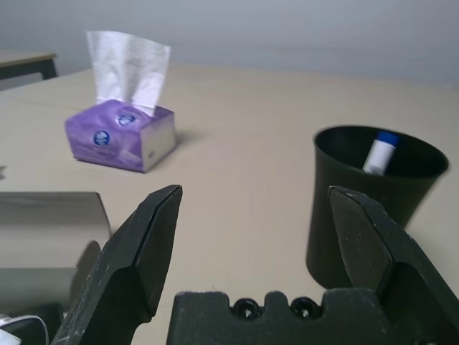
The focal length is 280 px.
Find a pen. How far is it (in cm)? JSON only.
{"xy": [376, 151], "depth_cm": 21.5}
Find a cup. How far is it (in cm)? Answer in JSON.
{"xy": [387, 191], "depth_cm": 16.6}
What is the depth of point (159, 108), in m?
0.426
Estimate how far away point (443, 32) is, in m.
1.125
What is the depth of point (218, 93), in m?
0.770
